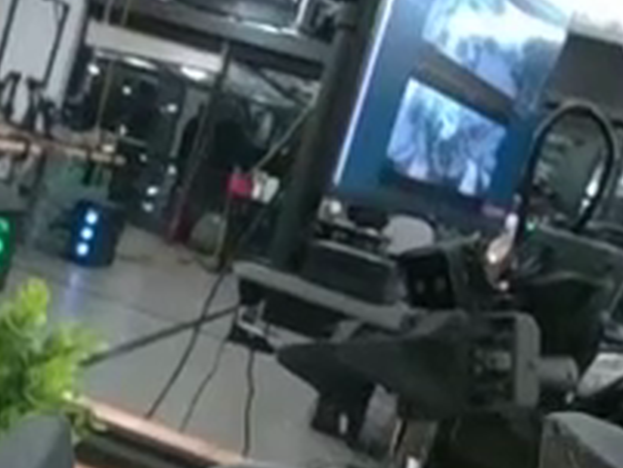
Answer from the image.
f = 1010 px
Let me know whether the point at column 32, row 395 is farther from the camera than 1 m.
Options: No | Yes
No
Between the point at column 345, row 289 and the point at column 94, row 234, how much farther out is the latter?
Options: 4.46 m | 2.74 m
4.46 m
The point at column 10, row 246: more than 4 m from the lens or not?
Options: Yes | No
Yes
